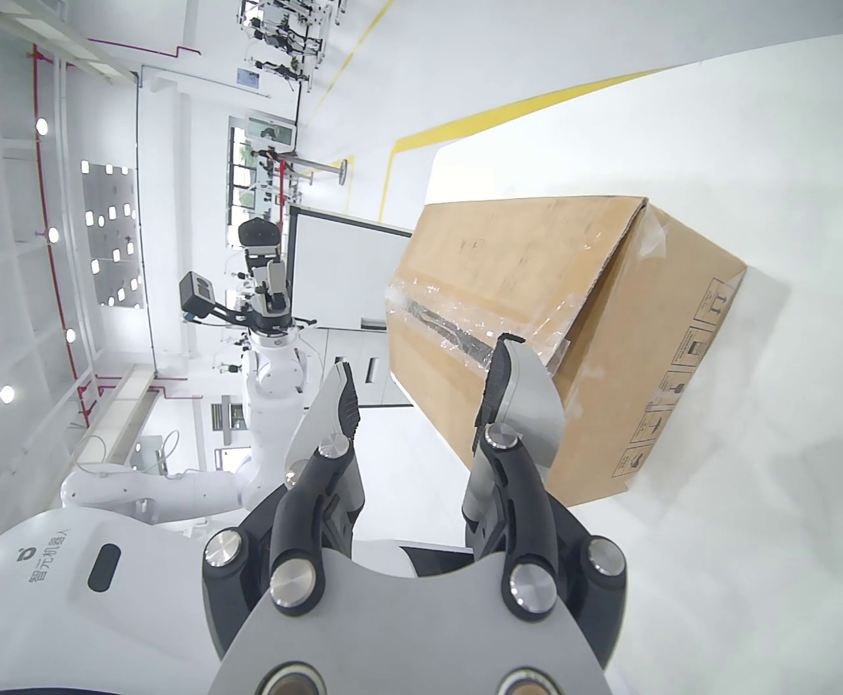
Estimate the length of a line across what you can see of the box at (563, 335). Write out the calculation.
True size ~ 34.6 cm
Endpoints: (404, 253), (680, 396)
Size in pixels = sqrt((680 - 404)**2 + (396 - 253)**2) = 311 px
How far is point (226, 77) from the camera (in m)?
4.224
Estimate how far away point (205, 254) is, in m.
5.060
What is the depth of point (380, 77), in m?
2.686
